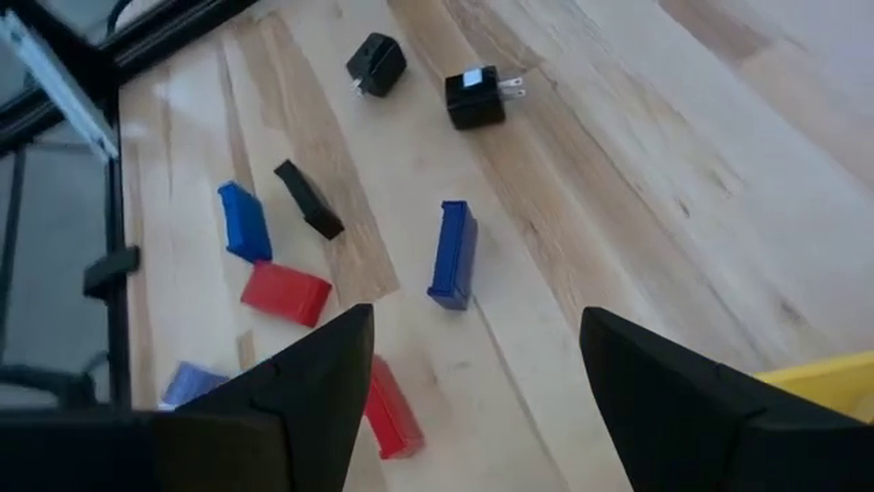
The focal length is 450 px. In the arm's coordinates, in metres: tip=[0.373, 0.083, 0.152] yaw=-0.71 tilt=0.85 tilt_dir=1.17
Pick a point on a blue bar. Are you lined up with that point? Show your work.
Blue bar: at (454, 253)
Spot straight below the gripper: (551, 398)
Error right in the image ≈ -0.044 m
Error up in the image ≈ 0.081 m
Image right, in the arm's axes = (cos(yaw), sin(yaw)) = (cos(-0.71), sin(-0.71)) = (0.758, -0.652)
Image up, in the arm's axes = (-sin(yaw), cos(yaw)) = (0.652, 0.758)
Move = error right · image right + error up · image up = -0.044 · (0.758, -0.652) + 0.081 · (0.652, 0.758) = (0.019, 0.090) m
New position = tip + move = (0.373, 0.083) + (0.019, 0.090) = (0.392, 0.173) m
Distance to move = √(0.019² + 0.090²) = 0.092 m
Lined up (within 0.02 m)? 0.092 ≥ 0.02, so no
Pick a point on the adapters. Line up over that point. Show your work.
Adapters: at (475, 100)
Spot straight below the gripper: (551, 398)
Error right in the image ≈ -0.027 m
Error up in the image ≈ 0.197 m
Image right, in the arm's axes = (cos(yaw), sin(yaw)) = (cos(-0.71), sin(-0.71)) = (0.758, -0.652)
Image up, in the arm's axes = (-sin(yaw), cos(yaw)) = (0.652, 0.758)
Move = error right · image right + error up · image up = -0.027 · (0.758, -0.652) + 0.197 · (0.652, 0.758) = (0.108, 0.167) m
New position = tip + move = (0.373, 0.083) + (0.108, 0.167) = (0.481, 0.250) m
Distance to move = √(0.108² + 0.167²) = 0.199 m
Lined up before moving (within 0.02 m)? 0.199 ≥ 0.02, so no
